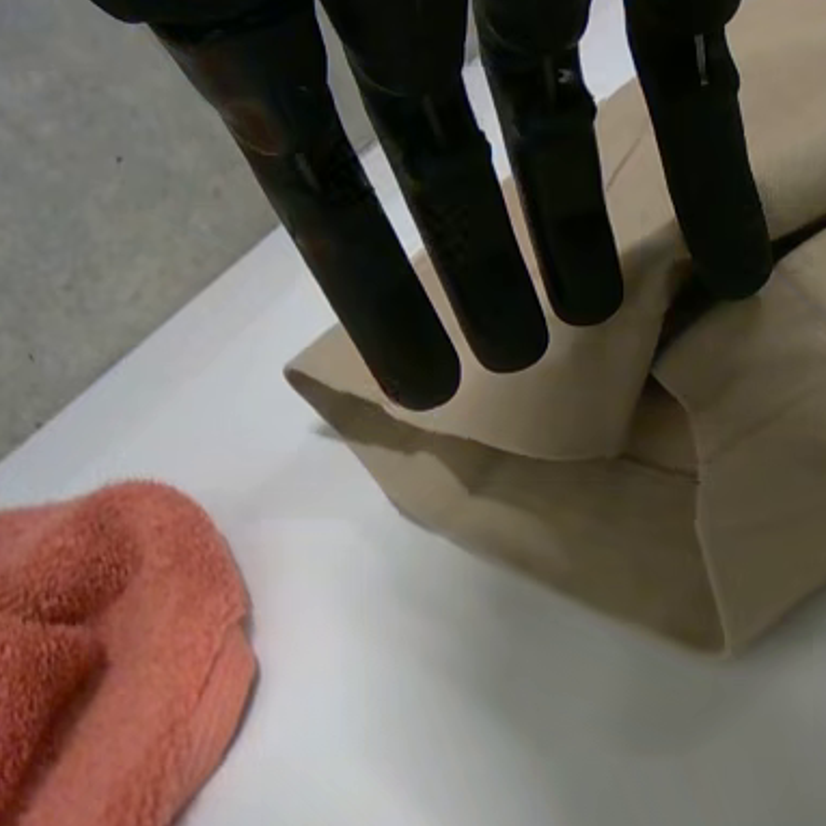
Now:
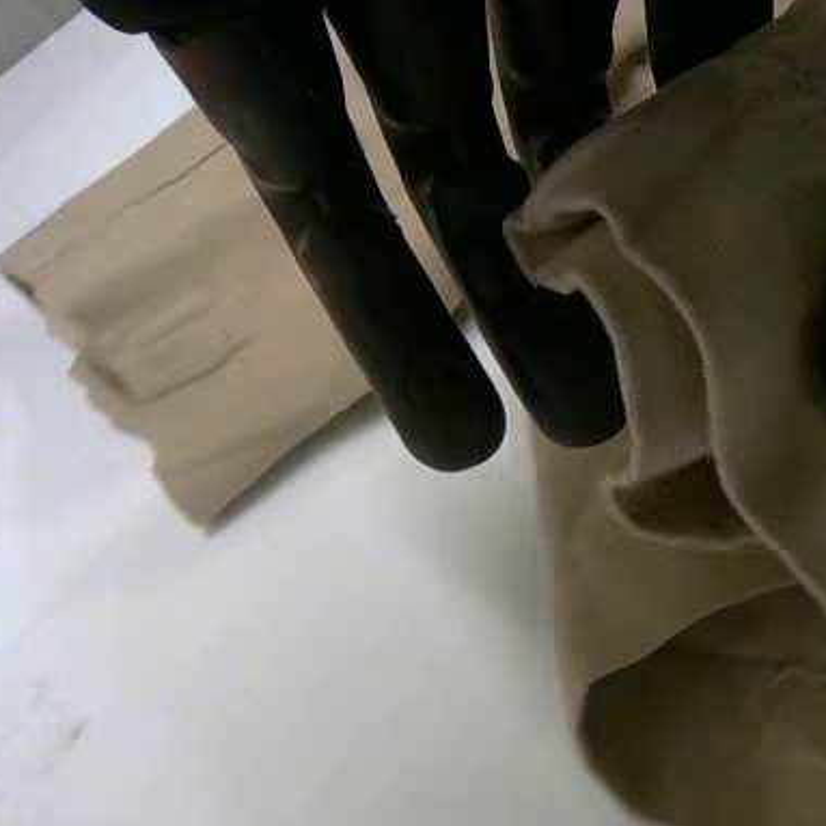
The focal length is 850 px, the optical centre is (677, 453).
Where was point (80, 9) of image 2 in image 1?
hidden
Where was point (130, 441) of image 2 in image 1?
[572, 613]
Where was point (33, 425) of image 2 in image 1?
[383, 602]
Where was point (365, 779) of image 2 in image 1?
out of view
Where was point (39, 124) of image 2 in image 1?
[297, 280]
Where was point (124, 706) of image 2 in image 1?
out of view
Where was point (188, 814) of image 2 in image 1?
out of view
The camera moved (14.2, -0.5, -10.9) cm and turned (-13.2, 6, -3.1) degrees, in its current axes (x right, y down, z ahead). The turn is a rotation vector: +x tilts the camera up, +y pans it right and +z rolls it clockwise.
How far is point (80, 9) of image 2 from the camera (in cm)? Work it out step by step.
Match in image 1: hidden, so can't triangulate
Estimated depth ≈ 62.9 cm
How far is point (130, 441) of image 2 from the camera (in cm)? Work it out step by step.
Match in image 1: (572, 613)
Lens distortion: small
Corrected for the turn = (572, 613) rotated by (13.2, -6, 3.1) degrees = (479, 408)
Disparity in x = 479 − 130 = 349 px
Pixels from centre = 479 − 677 = -198 px
Depth = (focal length × move right − pixels from centre × move ahead) ÷ disparity = (850 × 14.2 − (-198) × (-10.9)) ÷ 349 = (12070 − 2158.2) ÷ 349 = 9911.8 ÷ 349 = 28.4 cm
